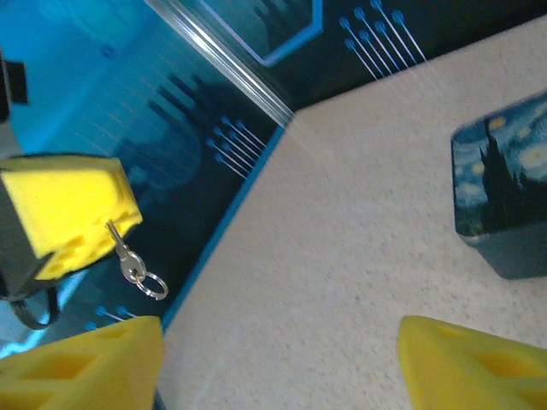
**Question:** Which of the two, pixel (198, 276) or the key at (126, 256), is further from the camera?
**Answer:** pixel (198, 276)

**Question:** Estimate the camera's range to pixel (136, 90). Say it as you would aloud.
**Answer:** seventy-seven centimetres

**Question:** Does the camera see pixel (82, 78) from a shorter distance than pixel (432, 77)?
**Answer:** no

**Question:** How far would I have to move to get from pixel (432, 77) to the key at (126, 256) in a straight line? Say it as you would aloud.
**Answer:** fifty-five centimetres

